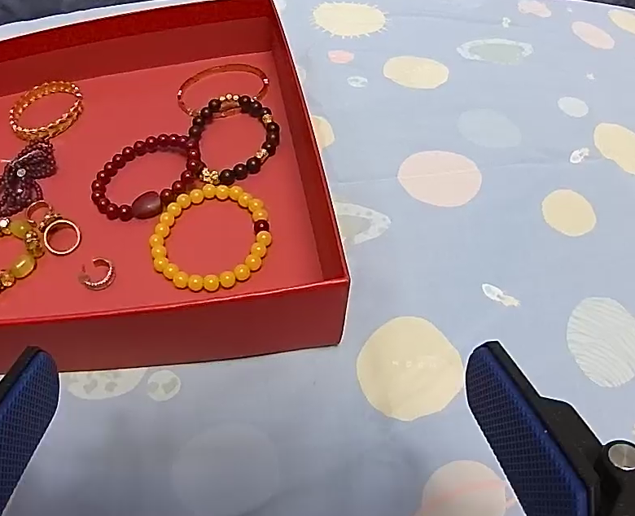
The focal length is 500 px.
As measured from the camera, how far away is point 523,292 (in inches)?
9.20

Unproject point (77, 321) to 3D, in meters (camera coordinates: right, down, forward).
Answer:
(-0.085, 0.024, 0.167)

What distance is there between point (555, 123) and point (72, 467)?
1.134ft

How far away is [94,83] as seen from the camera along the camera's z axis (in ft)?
1.08

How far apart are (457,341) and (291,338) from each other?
2.95 inches

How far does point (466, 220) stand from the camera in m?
0.26

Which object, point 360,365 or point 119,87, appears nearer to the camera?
point 360,365

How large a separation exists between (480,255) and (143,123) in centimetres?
21.8

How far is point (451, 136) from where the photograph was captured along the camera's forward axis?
299 mm

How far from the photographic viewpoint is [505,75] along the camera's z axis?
0.34m

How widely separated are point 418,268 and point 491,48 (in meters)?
0.23

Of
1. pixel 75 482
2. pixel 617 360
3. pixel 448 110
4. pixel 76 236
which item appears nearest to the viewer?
pixel 75 482

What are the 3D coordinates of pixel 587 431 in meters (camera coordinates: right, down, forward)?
(0.048, 0.031, 0.077)

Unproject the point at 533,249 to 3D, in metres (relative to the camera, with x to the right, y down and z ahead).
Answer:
(0.114, -0.003, 0.249)

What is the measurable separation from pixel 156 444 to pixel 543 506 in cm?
15.8

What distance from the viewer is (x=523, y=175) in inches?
11.06

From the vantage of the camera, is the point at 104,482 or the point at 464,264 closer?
the point at 104,482

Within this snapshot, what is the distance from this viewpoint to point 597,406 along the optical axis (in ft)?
0.65

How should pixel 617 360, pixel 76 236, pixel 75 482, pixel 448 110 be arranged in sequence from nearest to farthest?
pixel 75 482 → pixel 617 360 → pixel 76 236 → pixel 448 110

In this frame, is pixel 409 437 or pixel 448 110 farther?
pixel 448 110

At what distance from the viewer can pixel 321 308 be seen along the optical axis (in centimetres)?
18.6

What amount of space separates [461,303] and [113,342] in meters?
0.15

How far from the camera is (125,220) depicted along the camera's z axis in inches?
10.01
